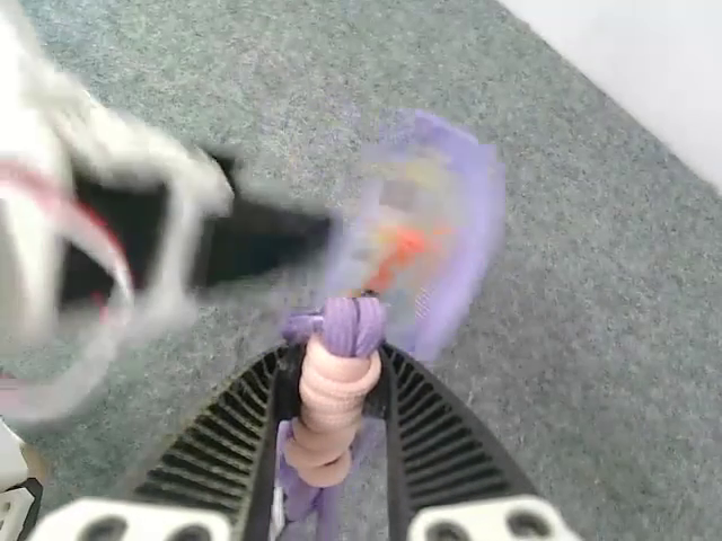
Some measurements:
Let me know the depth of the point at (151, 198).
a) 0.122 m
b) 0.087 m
a
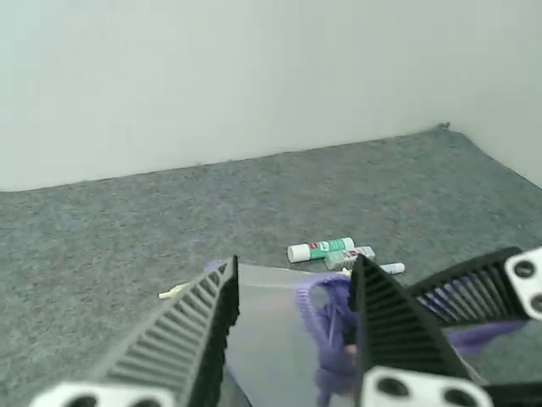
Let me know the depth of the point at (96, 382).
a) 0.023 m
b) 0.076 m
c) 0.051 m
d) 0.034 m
b
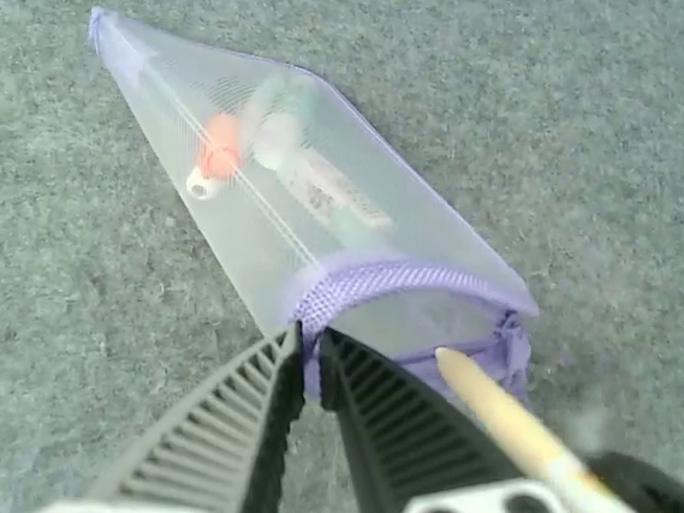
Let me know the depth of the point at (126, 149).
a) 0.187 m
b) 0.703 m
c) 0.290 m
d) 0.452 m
c
